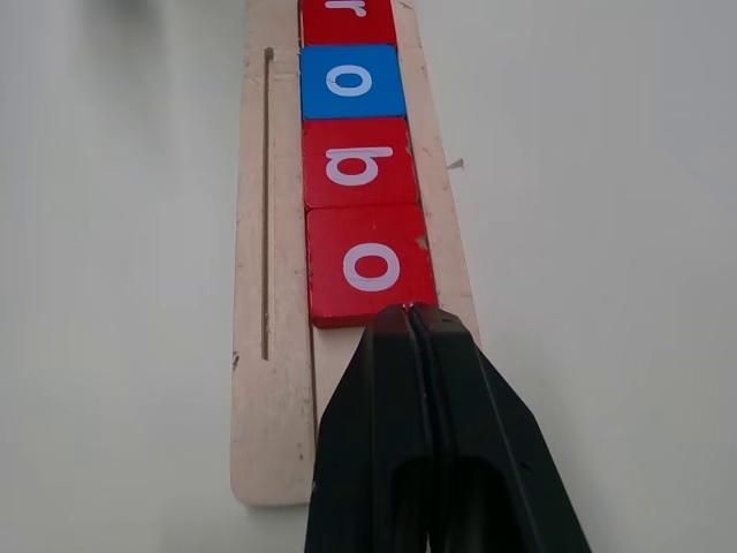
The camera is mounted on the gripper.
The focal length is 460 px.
Could you tell me how far apart the point at (141, 509) and the point at (268, 126) really are in centimetres?
11
From this vantage point, how far off is the point at (331, 277) in centimetres?
11
how far between the point at (408, 28) and the point at (331, 277)
(Unit: centimetres)
10
How far into the scene is the point at (371, 240), counting from the camera in centimetres?
12
Which object has the greater depth, the point at (408, 28) or the point at (268, 126)?
point at (408, 28)
Which one is closer to the lens, the point at (141, 509) or the point at (472, 260), in this image?
point at (141, 509)
Please report the distance between the lens and the point at (281, 495). (Unit: centimetres)
10
